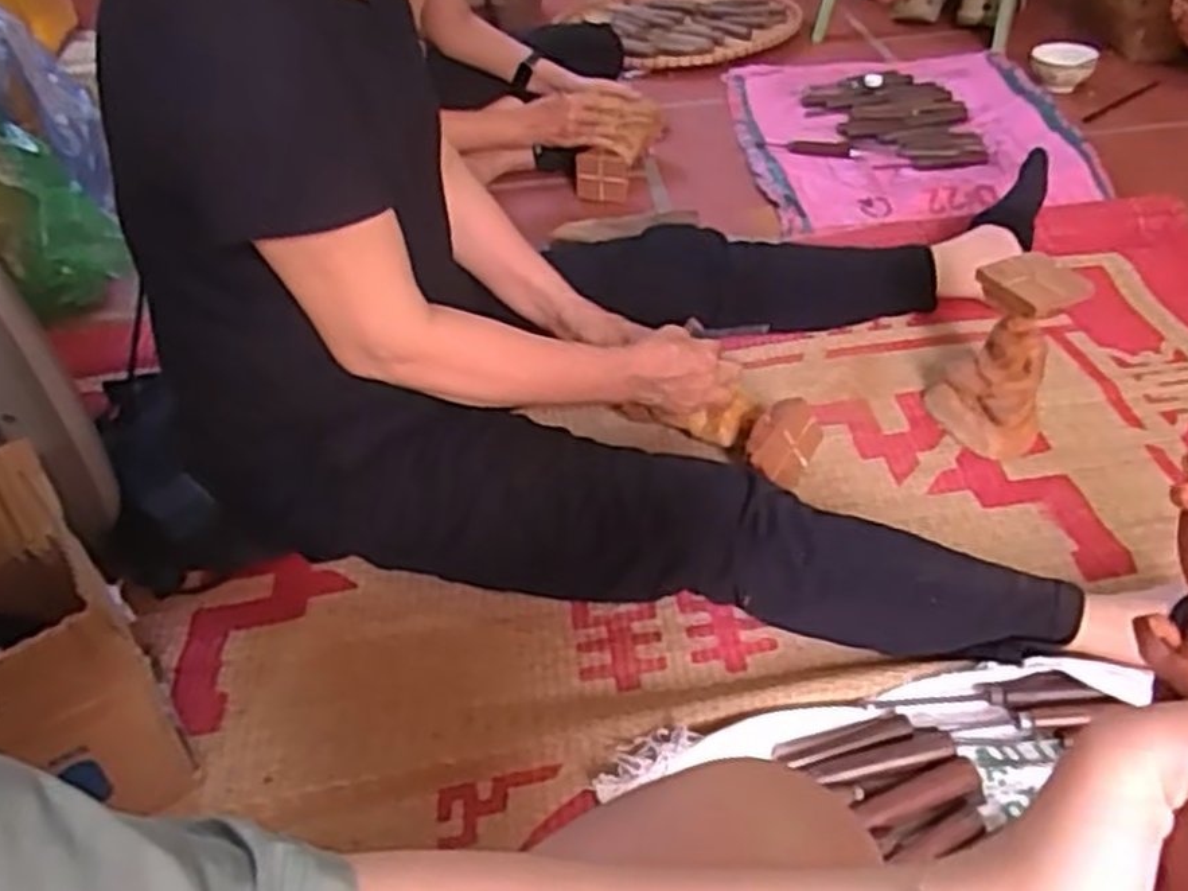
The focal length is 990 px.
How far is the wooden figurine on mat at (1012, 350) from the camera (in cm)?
100.3
